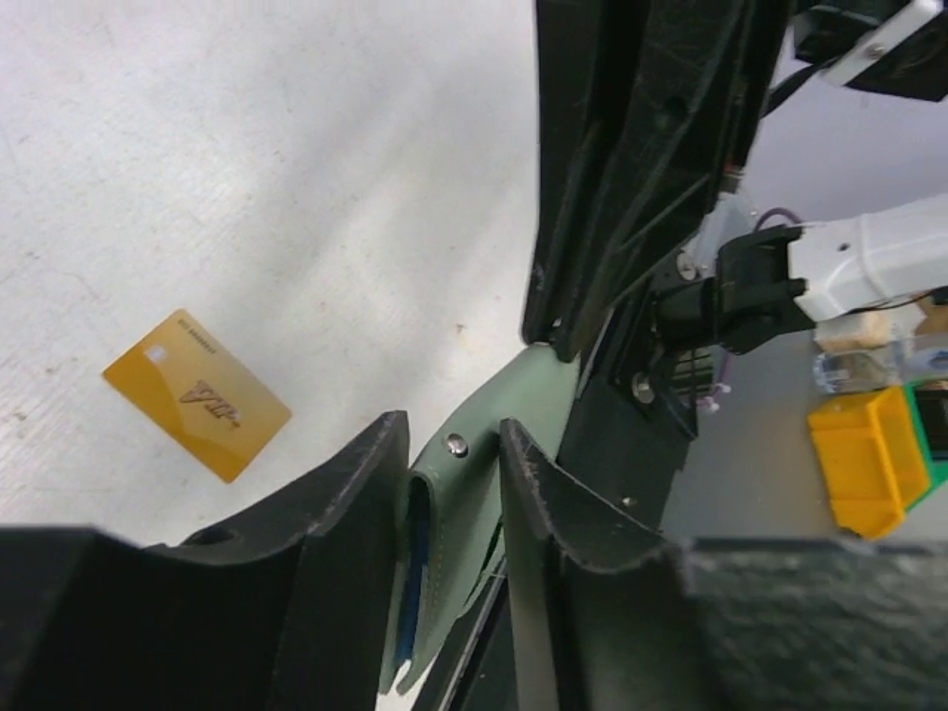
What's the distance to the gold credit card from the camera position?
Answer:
30.7 cm
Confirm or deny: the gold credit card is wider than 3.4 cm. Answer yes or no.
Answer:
yes
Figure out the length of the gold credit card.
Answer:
8.4 cm
